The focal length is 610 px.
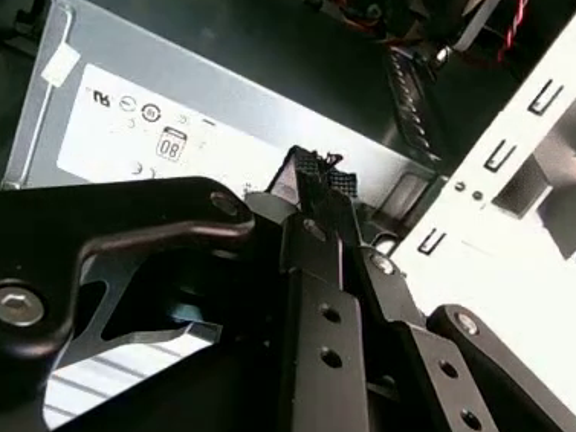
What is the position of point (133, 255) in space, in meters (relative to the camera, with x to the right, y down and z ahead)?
(-0.024, 0.006, 0.094)

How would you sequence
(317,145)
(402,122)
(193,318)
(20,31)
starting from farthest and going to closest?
(20,31) → (402,122) → (317,145) → (193,318)

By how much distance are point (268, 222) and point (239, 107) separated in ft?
0.288

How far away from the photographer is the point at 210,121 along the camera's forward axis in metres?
0.206

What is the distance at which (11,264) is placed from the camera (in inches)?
2.98

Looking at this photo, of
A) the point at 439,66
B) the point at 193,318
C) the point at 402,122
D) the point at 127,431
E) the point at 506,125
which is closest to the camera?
the point at 127,431

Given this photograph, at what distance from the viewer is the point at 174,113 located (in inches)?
8.08

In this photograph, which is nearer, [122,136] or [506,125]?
[506,125]

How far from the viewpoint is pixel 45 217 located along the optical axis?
87mm

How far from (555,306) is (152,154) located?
34.5cm

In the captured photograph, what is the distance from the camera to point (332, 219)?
0.455 feet

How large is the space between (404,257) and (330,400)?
14.4cm

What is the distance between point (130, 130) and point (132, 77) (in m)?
0.019

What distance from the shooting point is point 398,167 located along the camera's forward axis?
212mm

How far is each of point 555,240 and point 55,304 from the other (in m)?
0.368

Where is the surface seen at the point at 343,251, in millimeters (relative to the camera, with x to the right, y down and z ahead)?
(12, 8, 131)

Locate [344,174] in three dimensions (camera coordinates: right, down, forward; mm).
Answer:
(15, -11, 158)

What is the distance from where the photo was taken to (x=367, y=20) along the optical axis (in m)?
0.321

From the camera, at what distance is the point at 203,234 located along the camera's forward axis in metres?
0.104

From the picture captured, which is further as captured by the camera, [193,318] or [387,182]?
[387,182]

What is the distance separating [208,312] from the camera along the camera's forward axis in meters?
0.110

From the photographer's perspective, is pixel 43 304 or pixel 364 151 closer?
pixel 43 304

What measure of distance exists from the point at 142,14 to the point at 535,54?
0.125 meters
